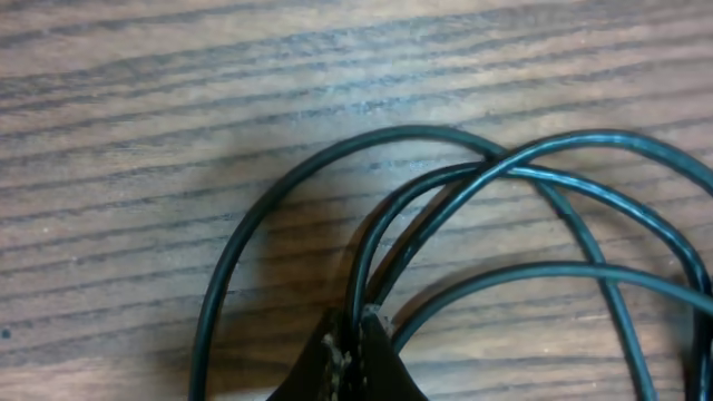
**Estimate how far point (578,119) lies from point (29,289) in the physical scene. I need it in centimetres.**
Approximately 16.0 centimeters.

**Give me the depth of point (29,289). I need it in centimetres.**
Approximately 9.3 centimeters.

**At what distance from the camera does point (578,119) appear? I need it in centimetres.**
Approximately 10.9 centimeters.

